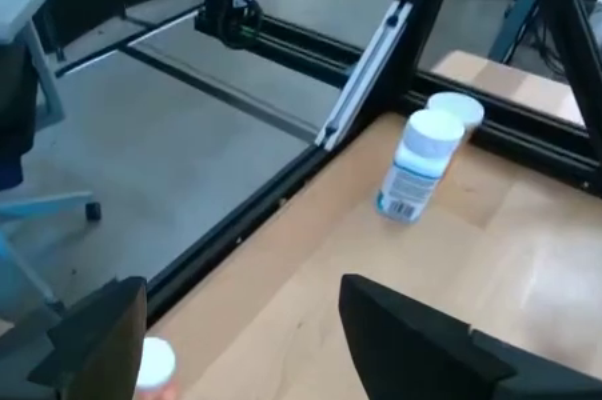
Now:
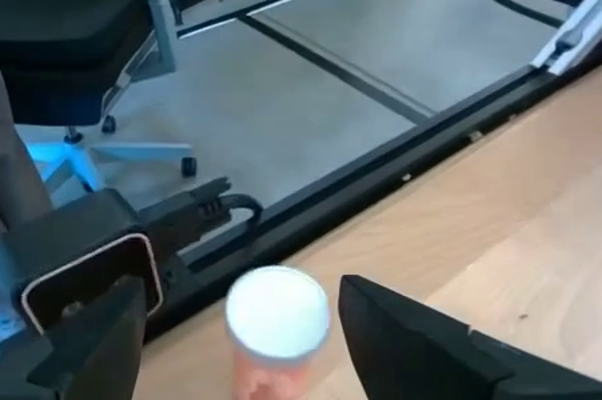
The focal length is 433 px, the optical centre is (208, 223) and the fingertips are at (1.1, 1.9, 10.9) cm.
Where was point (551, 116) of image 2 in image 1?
[327, 181]
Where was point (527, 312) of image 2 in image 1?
[302, 321]
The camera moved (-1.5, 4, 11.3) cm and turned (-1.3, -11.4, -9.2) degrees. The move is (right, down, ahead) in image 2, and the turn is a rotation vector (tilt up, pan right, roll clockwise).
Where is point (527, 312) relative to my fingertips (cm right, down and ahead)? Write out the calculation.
Same point in image 1: (302, 321)
Lens distortion: small
Corrected for the turn = (302, 321) rotated by (1.3, 11.4, 9.2) degrees = (379, 338)
Parallax in x = 379 - 527 = -148 px
Pixels from centre = 379 - 208 = 171 px
Depth = (focal length * move right - pixels from centre * move ahead) / parallax = (433 * (-1.5) - 171 * 11.3) / (-148) = (-649.5 - 1932.3) / (-148) = -2581.8 / (-148) = 17.4 cm
Right of the camera ≈ 13.0 cm
Down from the camera ≈ 3.6 cm
Offset = (right, down, depth) - fingertips = (13.0, 3.6, 17.4) - (1.1, 1.9, 10.9) = (11.9, 1.7, 6.5) cm
Between the fingers? no
